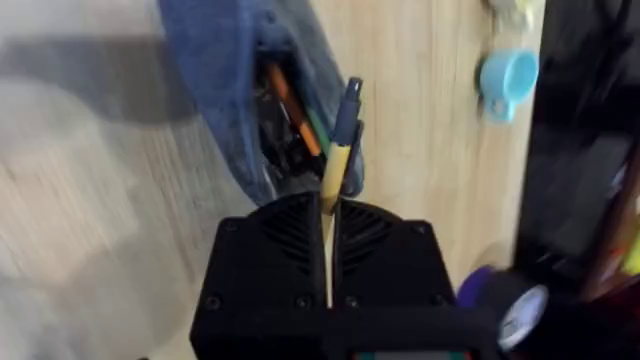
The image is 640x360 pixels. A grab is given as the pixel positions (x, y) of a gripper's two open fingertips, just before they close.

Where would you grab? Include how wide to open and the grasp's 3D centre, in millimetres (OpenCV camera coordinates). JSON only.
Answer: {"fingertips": [[484, 47], [489, 125]], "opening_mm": 89, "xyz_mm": [177, -94, 397]}

